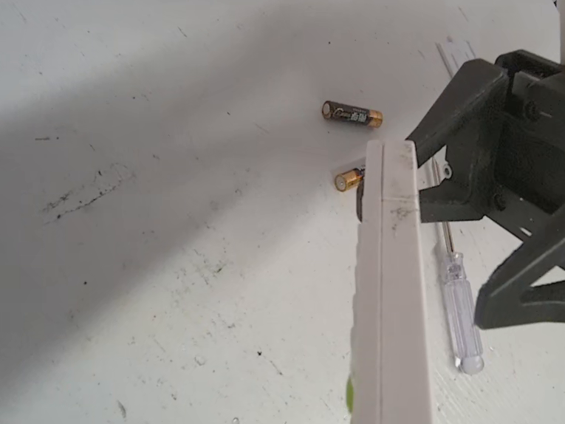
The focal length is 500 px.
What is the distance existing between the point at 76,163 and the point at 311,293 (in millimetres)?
123

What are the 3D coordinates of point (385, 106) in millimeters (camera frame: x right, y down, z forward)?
(78, -70, 350)

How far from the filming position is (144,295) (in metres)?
0.23

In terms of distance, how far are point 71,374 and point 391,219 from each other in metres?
0.15

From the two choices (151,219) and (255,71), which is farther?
(255,71)

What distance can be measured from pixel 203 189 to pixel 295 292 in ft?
0.22

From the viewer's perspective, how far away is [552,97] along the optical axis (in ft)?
0.54

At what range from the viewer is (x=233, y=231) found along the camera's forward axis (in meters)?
0.26

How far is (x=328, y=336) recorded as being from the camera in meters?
0.26

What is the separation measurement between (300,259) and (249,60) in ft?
0.38

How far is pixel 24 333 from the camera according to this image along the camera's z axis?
200mm

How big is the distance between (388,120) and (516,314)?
220 mm

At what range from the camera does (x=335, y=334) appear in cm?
26.5

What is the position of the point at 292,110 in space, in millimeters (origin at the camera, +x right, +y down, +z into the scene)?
(10, -56, 303)

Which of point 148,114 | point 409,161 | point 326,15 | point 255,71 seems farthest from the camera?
point 326,15

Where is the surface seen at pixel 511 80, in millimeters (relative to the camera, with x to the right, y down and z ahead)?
(91, -48, 183)

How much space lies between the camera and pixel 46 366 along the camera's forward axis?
200 mm

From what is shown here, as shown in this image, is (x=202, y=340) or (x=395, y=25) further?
(x=395, y=25)

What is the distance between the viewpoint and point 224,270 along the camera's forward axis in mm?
246

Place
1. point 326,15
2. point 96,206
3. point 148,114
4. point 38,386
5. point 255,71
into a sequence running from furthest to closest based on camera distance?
1. point 326,15
2. point 255,71
3. point 148,114
4. point 96,206
5. point 38,386

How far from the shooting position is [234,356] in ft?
0.77

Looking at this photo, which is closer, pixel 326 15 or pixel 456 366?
pixel 456 366
